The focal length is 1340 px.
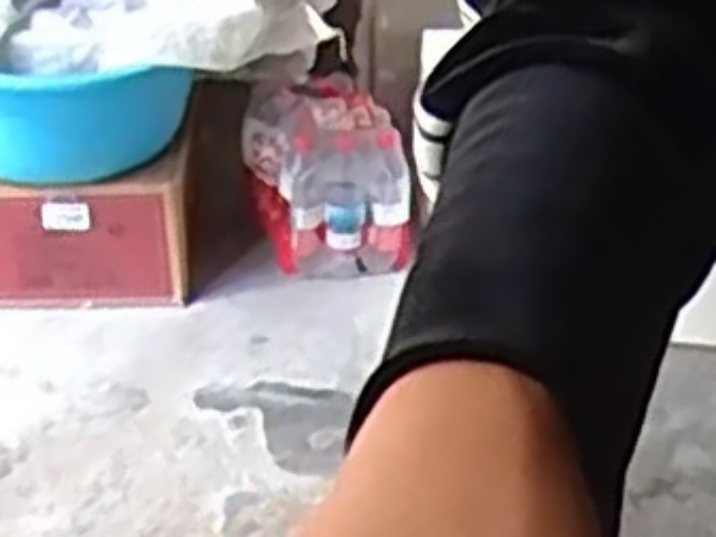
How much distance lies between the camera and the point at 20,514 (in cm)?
153.1

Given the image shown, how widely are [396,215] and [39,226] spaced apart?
45.5 centimetres

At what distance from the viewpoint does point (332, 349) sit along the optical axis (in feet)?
5.53

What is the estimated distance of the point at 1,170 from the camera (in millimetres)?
1699

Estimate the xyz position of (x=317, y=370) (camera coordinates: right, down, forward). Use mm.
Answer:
(-49, 125, 1666)

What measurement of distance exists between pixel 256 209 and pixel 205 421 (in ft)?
1.20

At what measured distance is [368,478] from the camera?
9.00 inches

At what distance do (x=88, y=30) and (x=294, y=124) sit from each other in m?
0.33

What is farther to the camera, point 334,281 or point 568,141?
point 334,281

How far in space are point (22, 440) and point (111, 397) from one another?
0.12 meters

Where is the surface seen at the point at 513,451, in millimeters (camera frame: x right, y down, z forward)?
(26, 30, 222)

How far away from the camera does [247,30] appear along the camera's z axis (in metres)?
1.50

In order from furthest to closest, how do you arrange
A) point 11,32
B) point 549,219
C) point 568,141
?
point 11,32
point 568,141
point 549,219

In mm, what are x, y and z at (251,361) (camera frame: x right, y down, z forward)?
(-132, 116, 1698)

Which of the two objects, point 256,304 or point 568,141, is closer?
point 568,141

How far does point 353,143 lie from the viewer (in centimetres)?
173.4

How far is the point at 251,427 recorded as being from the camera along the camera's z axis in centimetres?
161.3

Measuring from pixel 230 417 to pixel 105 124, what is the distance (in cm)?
39.9

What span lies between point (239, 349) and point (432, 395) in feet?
4.91

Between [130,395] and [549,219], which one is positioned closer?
[549,219]

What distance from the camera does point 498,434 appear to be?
225 mm

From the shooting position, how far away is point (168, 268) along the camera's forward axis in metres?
1.74

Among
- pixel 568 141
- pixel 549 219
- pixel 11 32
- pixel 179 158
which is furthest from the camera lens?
pixel 179 158
